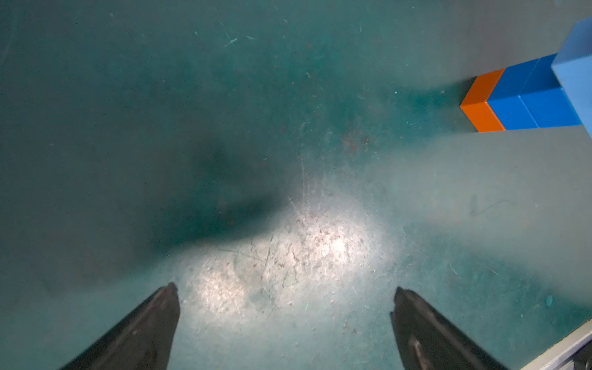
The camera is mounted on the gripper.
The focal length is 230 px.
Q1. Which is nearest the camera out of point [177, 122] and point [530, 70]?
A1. Point [177, 122]

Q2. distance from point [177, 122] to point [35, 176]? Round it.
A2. 7 centimeters

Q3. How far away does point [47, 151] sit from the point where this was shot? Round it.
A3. 10 centimeters

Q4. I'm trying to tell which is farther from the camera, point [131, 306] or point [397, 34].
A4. Point [397, 34]

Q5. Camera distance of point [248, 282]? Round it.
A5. 14 centimeters

